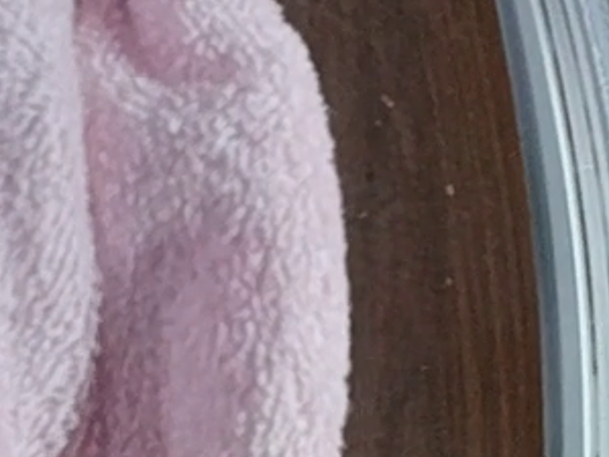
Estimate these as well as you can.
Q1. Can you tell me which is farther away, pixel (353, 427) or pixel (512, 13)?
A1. pixel (512, 13)

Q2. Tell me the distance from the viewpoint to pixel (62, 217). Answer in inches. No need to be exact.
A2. 4

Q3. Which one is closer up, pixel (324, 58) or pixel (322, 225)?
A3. pixel (322, 225)

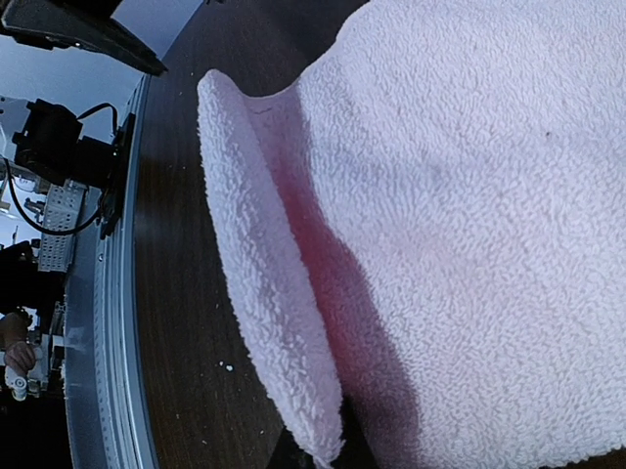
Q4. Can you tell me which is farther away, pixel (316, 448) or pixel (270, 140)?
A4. pixel (270, 140)

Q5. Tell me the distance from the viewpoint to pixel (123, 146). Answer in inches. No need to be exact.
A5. 15

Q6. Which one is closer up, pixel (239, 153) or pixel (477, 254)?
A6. pixel (477, 254)

